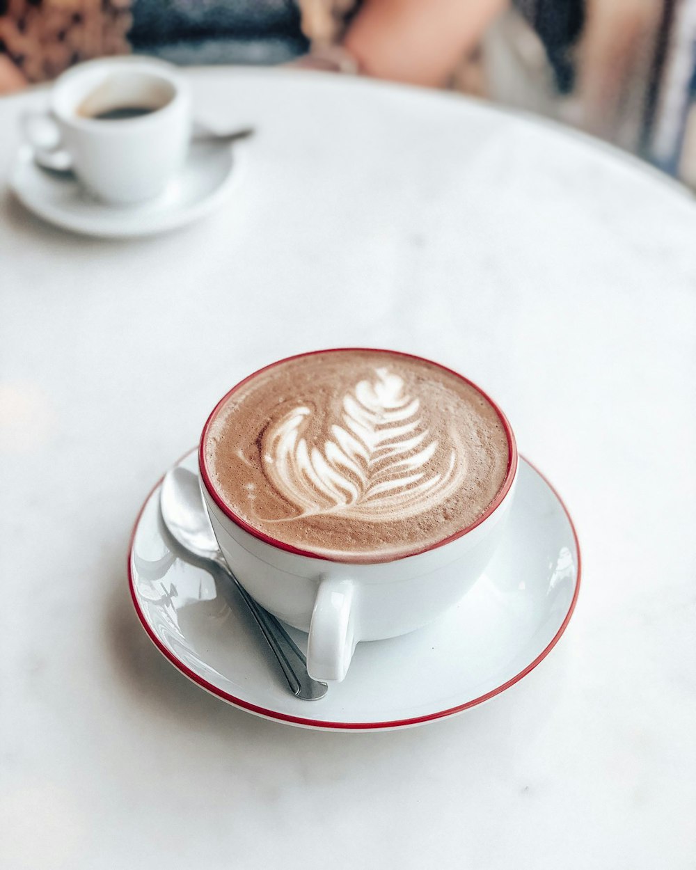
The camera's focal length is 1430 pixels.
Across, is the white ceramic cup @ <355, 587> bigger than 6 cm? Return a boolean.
True
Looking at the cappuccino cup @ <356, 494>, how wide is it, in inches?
Around 4.1 in.
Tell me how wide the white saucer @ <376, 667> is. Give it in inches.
Around 5.5 in.
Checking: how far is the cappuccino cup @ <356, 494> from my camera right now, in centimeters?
Around 47.5 cm.
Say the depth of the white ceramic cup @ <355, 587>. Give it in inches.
Around 17.6 in.
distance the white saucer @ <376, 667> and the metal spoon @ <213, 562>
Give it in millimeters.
Around 75 mm.
